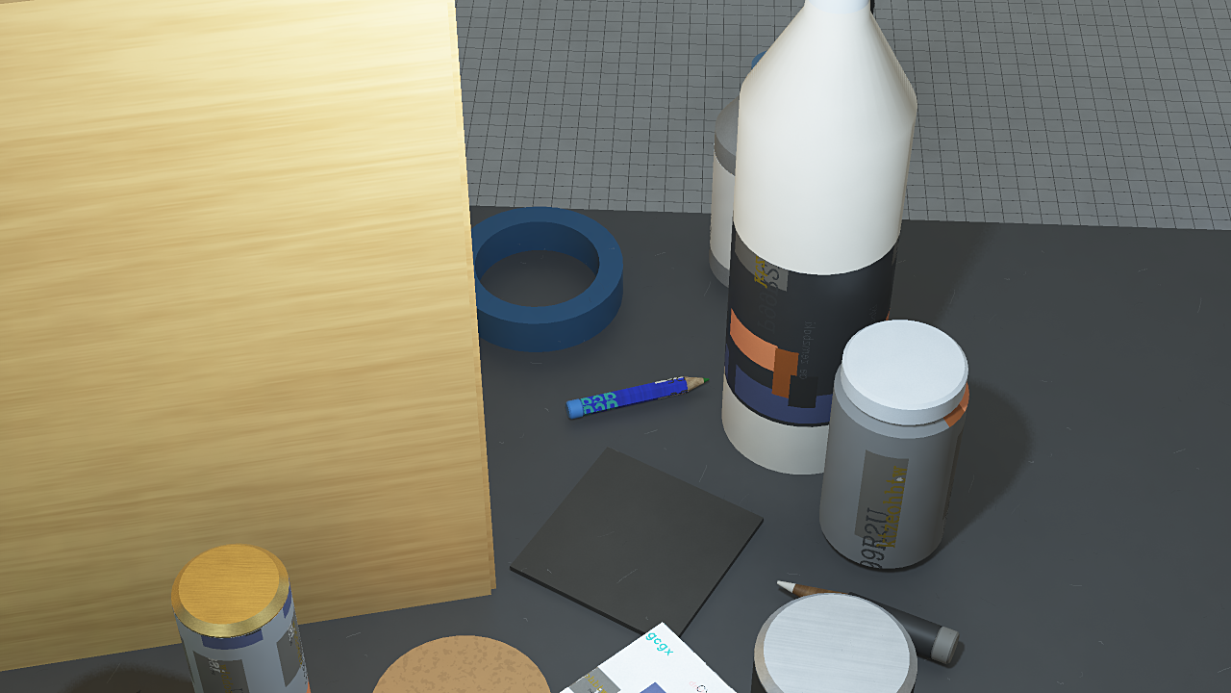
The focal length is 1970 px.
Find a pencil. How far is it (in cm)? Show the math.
Position in the image: (632, 396)
Endpoints: (566, 410), (708, 379)
Size in pixels = sqrt((708 - 566)^2 + (410 - 379)^2) = 145 px
Real size ≈ 8.7 cm
Depth = focal length * real size / size in pixels = 1970 * 8.7 / 145 = 118.2 cm
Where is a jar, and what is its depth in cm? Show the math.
Position in the image: (893, 443)
Endpoints: (828, 436), (958, 452)
Size in pixels = sqrt((958 - 828)^2 + (452 - 436)^2) = 131 px
Real size ≈ 6.6 cm
Depth = focal length * real size / size in pixels = 1970 * 6.6 / 131 = 99.3 cm
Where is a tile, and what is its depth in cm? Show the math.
Position in the image: (637, 545)
Endpoints: (559, 505), (718, 584)
Size in pixels = sqrt((718 - 559)^2 + (584 - 505)^2) = 178 px
Real size ≈ 10.1 cm
Depth = focal length * real size / size in pixels = 1970 * 10.1 / 178 = 111.8 cm
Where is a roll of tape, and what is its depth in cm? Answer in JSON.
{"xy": [552, 319], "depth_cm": 116.3}
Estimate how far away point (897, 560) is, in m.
1.051
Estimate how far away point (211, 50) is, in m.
0.772
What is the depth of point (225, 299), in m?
0.865
